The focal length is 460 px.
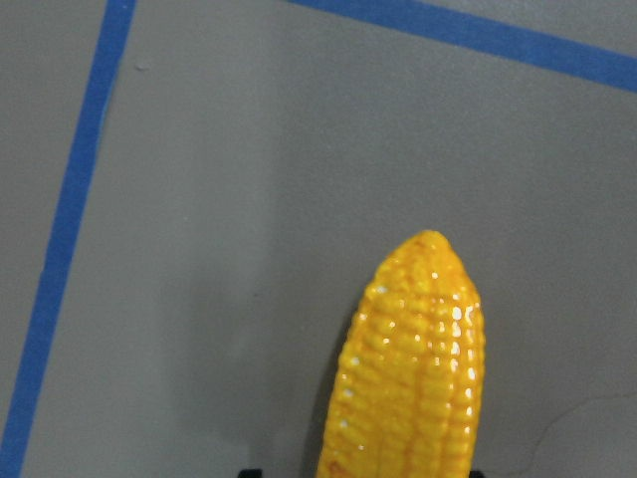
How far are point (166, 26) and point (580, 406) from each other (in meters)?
0.187

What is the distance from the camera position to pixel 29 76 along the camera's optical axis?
161 mm

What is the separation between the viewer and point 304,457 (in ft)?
0.525

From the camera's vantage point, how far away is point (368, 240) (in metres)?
0.153

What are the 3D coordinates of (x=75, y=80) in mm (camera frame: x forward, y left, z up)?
(159, 85, 55)

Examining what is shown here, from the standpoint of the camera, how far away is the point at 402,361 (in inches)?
4.85

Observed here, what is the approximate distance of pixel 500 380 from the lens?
0.152 meters

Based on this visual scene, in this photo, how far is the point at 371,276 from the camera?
153 millimetres

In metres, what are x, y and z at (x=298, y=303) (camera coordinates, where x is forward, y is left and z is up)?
(0.156, 0.007, -0.022)

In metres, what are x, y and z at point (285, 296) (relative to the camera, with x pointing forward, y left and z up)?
(0.157, 0.011, -0.020)

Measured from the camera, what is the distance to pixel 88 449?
16.8 centimetres

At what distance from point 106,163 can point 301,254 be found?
0.075 meters

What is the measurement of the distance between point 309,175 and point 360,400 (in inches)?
2.85

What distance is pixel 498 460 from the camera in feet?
0.504

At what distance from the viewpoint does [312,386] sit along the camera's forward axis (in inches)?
6.21

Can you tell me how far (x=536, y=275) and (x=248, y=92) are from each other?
11.2 centimetres

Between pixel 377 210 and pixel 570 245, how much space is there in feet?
0.205

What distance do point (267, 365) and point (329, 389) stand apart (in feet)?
0.076
